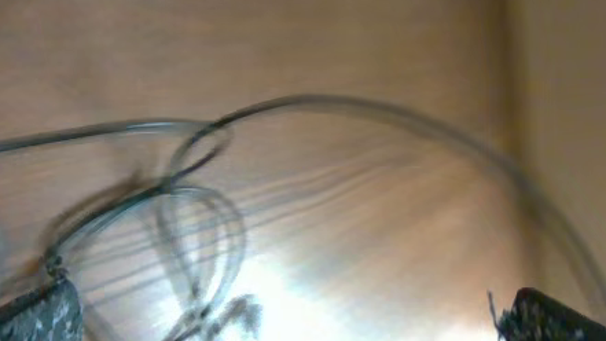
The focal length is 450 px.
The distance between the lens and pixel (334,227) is 374 millimeters.
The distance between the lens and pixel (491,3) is 656 millimeters.
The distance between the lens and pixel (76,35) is 220 millimeters.
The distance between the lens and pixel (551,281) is 806 millimeters.
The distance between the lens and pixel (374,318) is 419 millimeters.
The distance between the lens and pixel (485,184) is 628 millimeters.
